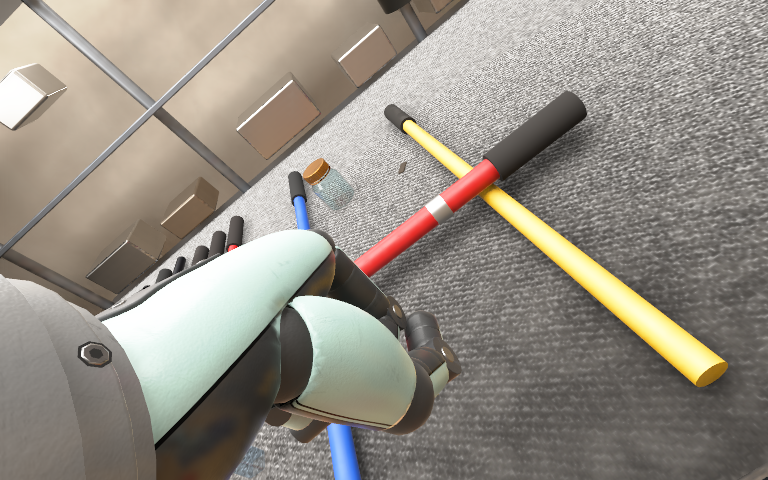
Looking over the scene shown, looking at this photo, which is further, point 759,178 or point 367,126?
point 367,126

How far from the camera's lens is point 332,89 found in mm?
2042

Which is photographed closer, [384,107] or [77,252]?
[384,107]

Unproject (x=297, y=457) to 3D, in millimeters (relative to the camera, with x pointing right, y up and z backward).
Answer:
(-104, -261, -455)

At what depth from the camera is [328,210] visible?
0.82 meters

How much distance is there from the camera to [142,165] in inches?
78.38

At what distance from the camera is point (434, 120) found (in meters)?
0.79

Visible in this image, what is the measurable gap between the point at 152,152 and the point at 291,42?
0.92m

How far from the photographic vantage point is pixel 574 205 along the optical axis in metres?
0.45

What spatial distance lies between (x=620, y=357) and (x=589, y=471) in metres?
0.10

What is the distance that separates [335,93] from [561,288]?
6.304ft

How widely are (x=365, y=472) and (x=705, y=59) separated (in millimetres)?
628

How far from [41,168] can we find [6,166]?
5.42 inches

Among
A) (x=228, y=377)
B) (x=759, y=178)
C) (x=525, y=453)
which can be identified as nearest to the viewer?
(x=228, y=377)

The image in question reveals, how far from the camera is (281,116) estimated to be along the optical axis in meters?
1.57

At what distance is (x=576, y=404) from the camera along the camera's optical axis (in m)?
0.32

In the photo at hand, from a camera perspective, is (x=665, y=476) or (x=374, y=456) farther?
(x=374, y=456)

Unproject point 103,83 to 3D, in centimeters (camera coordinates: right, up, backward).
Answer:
(-130.8, 73.0, -176.5)

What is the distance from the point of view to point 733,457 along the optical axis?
0.25 meters

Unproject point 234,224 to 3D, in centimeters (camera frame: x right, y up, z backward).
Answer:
(-41.0, 4.3, -103.8)

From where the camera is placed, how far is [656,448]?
0.892 ft

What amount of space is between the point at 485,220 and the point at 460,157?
174 mm

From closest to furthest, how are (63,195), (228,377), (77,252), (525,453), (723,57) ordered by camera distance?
1. (228,377)
2. (525,453)
3. (723,57)
4. (63,195)
5. (77,252)
